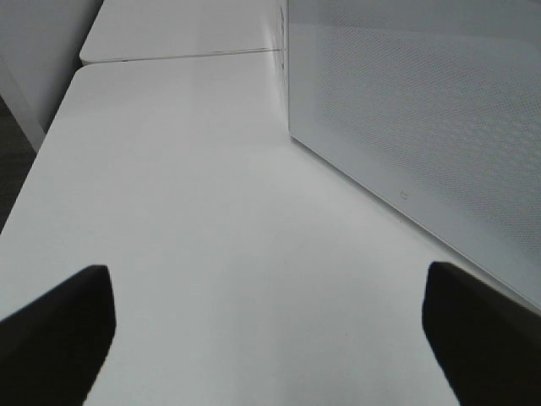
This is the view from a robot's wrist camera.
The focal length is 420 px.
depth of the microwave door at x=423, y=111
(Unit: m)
0.338 m
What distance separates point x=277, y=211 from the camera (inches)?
17.8 in
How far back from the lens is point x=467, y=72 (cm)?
29.1 cm
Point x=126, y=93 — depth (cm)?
62.0 cm
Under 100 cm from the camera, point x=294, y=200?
Yes
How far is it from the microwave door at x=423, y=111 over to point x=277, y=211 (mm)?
184 mm
